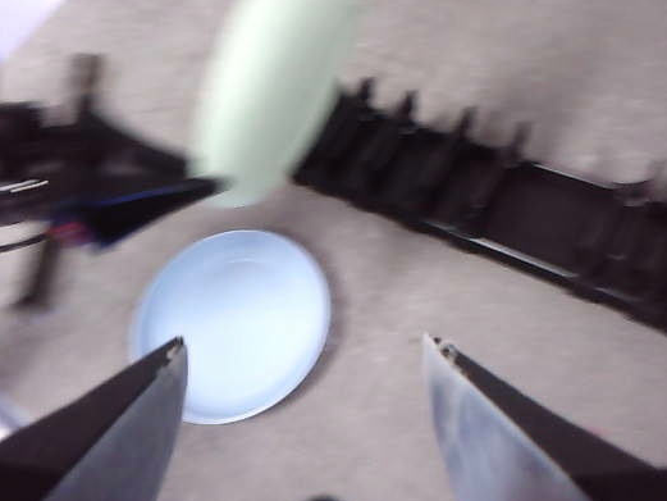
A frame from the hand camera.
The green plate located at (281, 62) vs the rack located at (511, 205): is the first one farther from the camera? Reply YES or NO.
NO
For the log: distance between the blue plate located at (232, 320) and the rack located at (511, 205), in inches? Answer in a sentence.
A string stretched from the blue plate located at (232, 320) to the rack located at (511, 205) would measure 11.8 inches.
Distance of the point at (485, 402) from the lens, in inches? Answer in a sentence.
The depth of the point at (485, 402) is 4.0 inches.
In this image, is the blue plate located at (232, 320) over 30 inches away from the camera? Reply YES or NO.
NO
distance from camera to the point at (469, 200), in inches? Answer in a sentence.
Along the camera's viewing axis, the point at (469, 200) is 22.7 inches out.
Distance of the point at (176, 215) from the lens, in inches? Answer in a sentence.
Along the camera's viewing axis, the point at (176, 215) is 26.2 inches out.
